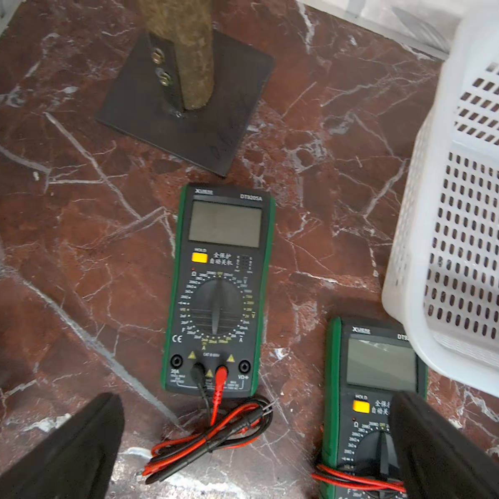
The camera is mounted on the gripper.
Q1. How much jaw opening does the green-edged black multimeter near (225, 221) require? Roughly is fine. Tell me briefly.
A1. The green-edged black multimeter near (225, 221) measures 3 in across.

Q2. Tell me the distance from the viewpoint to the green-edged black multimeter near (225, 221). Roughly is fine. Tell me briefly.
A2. The distance from the camera to the green-edged black multimeter near (225, 221) is 10 in.

